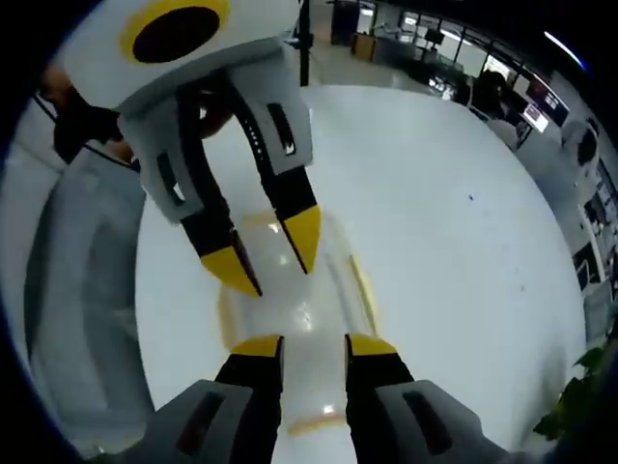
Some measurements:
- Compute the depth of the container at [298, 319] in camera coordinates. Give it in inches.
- approx. 8.1in
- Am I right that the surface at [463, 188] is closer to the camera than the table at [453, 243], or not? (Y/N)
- N
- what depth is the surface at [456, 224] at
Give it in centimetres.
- approx. 27.6cm
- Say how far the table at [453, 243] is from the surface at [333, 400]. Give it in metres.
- approx. 0.270m
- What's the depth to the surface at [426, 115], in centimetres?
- approx. 47.5cm
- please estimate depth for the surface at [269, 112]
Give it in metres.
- approx. 0.079m
